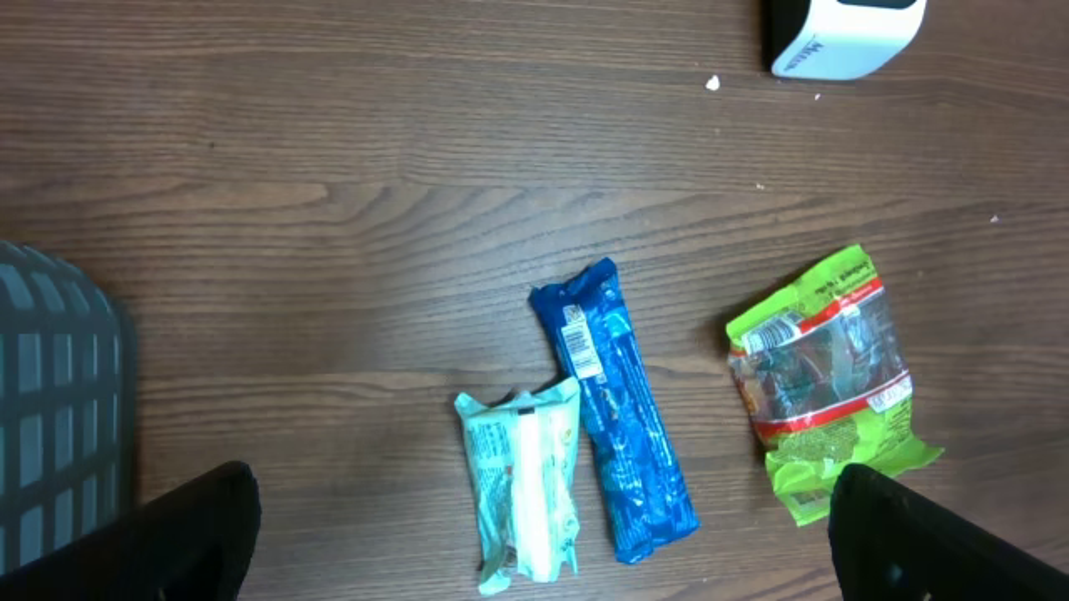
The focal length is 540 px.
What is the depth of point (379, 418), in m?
0.353
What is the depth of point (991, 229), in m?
0.449
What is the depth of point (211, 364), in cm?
33.5
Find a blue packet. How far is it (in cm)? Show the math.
Location: (580, 308)
Edges: (571, 281), (661, 545)
Size in the image = √((661 − 571)² + (545 − 281)²) = 279 px
Physical size ≈ 18.7 cm
Depth = focal length × physical size ÷ size in the image = 540 × 18.7 ÷ 279 = 36.2 cm
